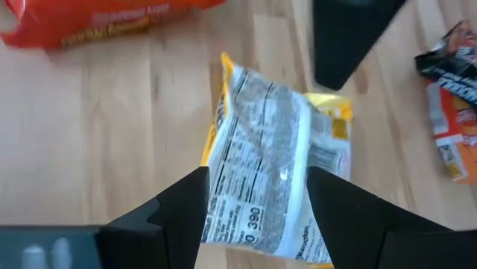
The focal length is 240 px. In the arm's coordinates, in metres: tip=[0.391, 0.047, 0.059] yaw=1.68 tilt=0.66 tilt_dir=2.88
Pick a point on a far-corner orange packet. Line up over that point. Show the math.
Far-corner orange packet: pixel (60, 23)
Going straight down, the gripper lands at: (239, 184)
Error right in the picture ≈ -0.113 m
Error up in the picture ≈ 0.096 m
Picture right, in the arm's axes = (cos(yaw), sin(yaw)) = (cos(1.68), sin(1.68)) = (-0.109, 0.994)
Picture up, in the arm's axes = (-sin(yaw), cos(yaw)) = (-0.994, -0.109)
Move = error right × picture right + error up × picture up = -0.113 × (-0.109, 0.994) + 0.096 × (-0.994, -0.109) = (-0.083, -0.123) m
Target = tip + move = (0.391, 0.047) + (-0.083, -0.123) = (0.308, -0.076) m
Length of the move = √((-0.083)² + (-0.123)²) = 0.148 m
Lined up already (within 0.02 m)? 0.148 ≥ 0.02, so no
